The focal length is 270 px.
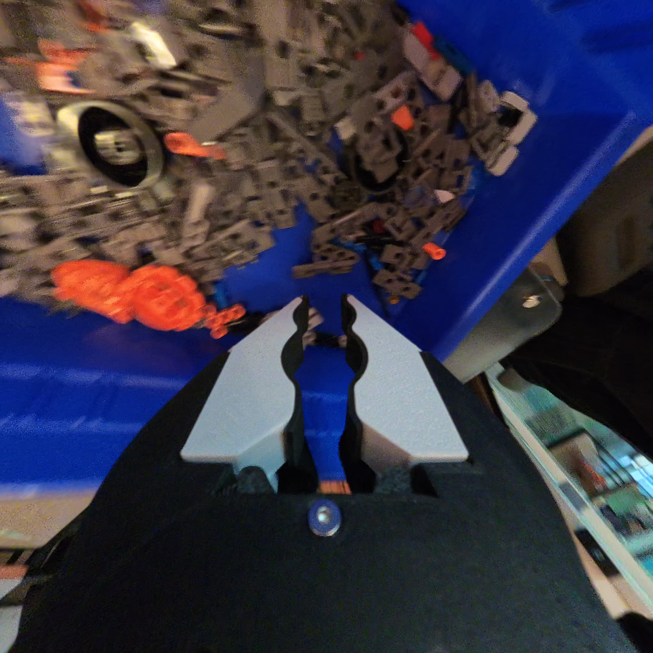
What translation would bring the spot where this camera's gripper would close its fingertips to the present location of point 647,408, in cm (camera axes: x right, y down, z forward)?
(25.7, 8.2, 6.8)

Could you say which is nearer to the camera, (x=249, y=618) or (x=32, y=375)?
(x=249, y=618)

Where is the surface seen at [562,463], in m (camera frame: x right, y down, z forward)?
(3.013, 1.744, 3.499)

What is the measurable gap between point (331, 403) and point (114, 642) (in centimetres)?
14.4

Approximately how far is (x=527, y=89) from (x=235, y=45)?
5.01 inches

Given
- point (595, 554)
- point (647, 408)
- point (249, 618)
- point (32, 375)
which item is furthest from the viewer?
point (595, 554)

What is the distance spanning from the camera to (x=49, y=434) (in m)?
0.114

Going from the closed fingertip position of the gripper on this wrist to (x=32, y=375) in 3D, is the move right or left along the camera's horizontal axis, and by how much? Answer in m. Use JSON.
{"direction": "left", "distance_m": 0.135}

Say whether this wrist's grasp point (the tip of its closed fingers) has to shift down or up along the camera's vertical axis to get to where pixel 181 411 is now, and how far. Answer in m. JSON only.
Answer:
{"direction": "down", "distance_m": 0.038}

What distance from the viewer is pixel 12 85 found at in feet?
0.330

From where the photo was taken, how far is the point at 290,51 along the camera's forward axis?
10.1 cm

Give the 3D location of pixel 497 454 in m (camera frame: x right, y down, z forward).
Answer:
(0.039, 0.029, 0.063)

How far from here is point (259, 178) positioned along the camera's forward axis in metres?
0.130

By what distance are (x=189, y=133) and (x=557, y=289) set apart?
259mm

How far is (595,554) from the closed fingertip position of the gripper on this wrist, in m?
1.635

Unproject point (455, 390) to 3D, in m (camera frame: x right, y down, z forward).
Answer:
(0.037, 0.019, 0.080)

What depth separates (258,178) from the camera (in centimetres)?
13.0

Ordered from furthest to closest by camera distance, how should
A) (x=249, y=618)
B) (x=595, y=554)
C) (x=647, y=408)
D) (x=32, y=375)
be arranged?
(x=595, y=554), (x=647, y=408), (x=32, y=375), (x=249, y=618)

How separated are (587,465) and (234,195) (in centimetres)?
493.5

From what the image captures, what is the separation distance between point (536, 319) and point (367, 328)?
0.681ft

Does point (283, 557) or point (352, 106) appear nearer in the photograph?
point (283, 557)

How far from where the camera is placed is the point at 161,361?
0.156 m

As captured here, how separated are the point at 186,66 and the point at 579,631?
176 millimetres

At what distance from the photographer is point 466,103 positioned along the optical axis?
13.5cm

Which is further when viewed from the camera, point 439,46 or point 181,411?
point 439,46

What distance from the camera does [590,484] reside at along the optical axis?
3.332 meters

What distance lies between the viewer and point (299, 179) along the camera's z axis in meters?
0.135
